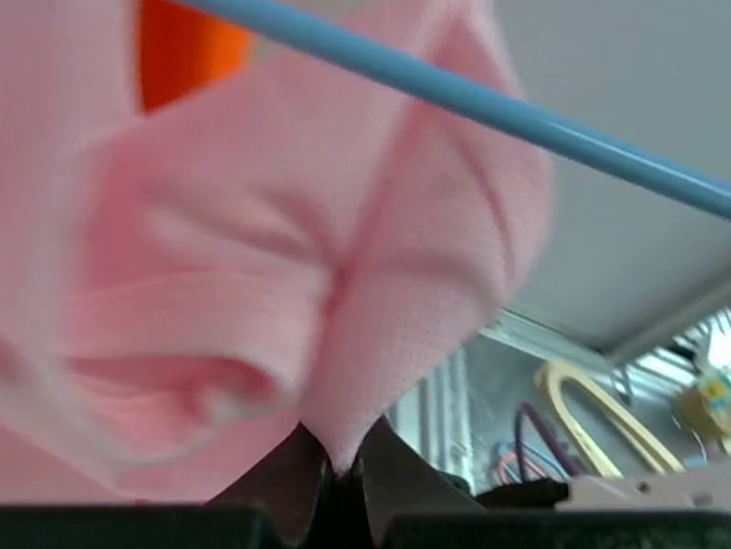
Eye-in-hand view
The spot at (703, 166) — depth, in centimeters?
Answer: 52.0 cm
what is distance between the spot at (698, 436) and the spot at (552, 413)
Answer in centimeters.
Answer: 21.8 cm
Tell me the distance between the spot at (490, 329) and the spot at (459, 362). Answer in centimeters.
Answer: 6.5 cm
